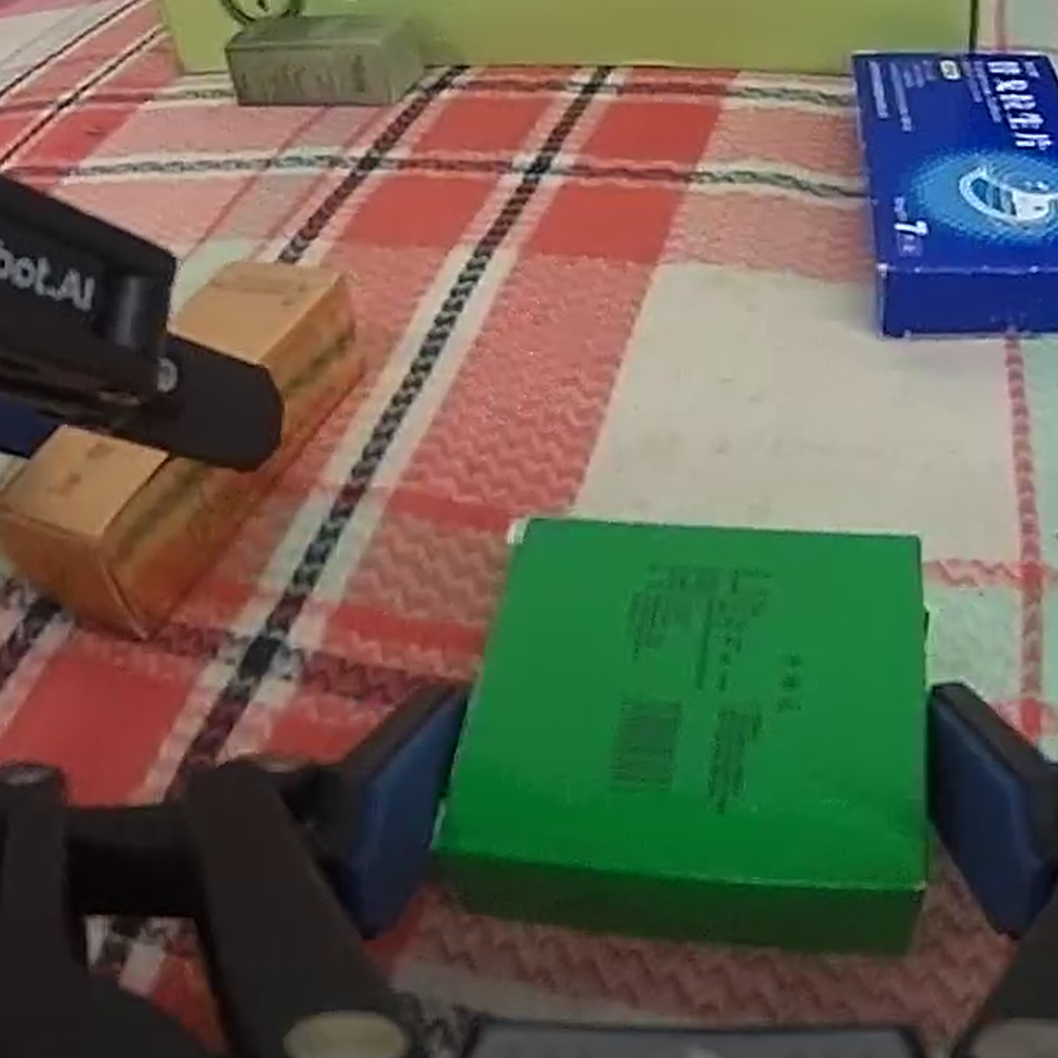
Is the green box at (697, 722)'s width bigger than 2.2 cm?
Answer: yes
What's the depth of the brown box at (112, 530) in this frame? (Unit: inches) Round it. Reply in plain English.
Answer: The estimated depth of the brown box at (112, 530) from the camera is 7 in.
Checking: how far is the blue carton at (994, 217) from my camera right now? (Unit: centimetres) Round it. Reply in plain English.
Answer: Measured from the camera, the blue carton at (994, 217) is 24 cm away.
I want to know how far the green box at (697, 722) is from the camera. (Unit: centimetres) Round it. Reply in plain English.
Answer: The z-distance from the camera to the green box at (697, 722) is 13 cm.
